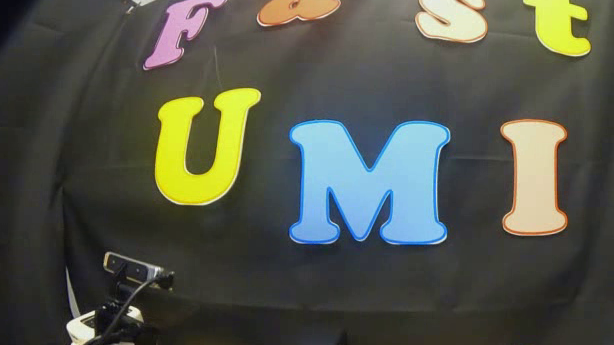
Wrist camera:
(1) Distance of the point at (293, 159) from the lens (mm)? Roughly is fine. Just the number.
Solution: 709
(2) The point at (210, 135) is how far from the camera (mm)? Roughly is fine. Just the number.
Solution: 775
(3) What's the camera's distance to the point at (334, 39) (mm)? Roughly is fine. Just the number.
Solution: 730
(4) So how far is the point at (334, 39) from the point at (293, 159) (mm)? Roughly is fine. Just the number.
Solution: 344
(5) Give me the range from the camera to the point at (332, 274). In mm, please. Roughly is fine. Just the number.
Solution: 655
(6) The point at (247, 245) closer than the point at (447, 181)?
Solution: No.
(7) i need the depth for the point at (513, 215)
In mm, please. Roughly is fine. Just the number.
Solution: 559
